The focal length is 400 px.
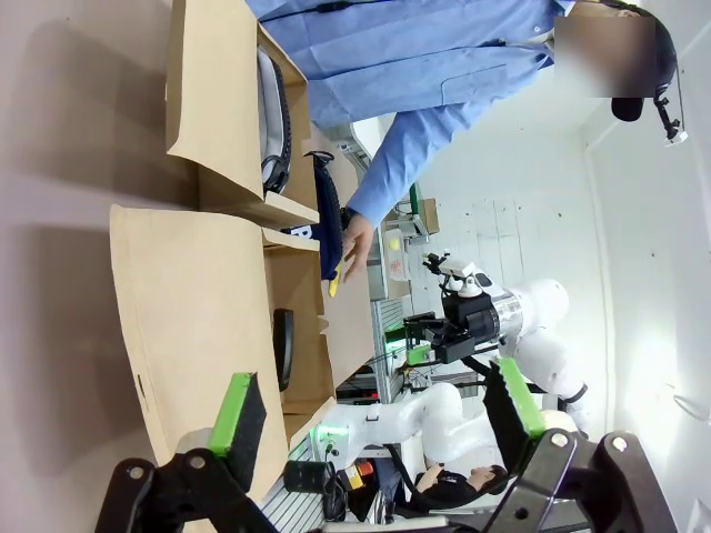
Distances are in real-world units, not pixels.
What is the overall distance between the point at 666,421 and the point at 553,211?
1.992 meters

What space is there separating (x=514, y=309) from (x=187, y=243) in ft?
1.775

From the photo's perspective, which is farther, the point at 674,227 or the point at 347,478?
the point at 674,227

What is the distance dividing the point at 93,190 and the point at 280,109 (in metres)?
0.236

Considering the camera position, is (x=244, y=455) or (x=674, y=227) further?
(x=674, y=227)

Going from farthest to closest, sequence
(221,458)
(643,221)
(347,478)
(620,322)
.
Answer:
(620,322) > (643,221) > (347,478) > (221,458)

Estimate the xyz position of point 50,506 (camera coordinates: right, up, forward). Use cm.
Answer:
(-22.0, -17.0, 19.3)

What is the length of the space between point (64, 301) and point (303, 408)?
38.1 cm

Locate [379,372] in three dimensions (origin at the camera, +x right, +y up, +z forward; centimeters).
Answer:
(13.0, -53.9, 212.3)

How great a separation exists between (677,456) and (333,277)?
2.687 m

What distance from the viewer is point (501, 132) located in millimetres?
3366

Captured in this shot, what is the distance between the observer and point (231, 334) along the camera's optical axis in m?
0.326

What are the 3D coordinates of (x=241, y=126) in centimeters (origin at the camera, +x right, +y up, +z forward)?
(-10.9, 14.0, 35.8)

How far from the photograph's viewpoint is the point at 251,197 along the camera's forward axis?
1.372 ft

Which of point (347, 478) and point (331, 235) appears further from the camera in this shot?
point (347, 478)

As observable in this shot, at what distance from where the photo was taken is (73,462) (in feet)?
0.750

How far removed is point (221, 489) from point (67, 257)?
10.46 inches

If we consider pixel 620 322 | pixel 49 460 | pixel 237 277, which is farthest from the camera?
pixel 620 322

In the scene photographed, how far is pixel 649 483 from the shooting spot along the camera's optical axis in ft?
0.219

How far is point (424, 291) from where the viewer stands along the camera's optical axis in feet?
10.301

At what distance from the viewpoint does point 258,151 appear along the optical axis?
39.8 centimetres

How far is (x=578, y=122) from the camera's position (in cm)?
302.9

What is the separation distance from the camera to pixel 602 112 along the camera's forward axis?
8.858 feet
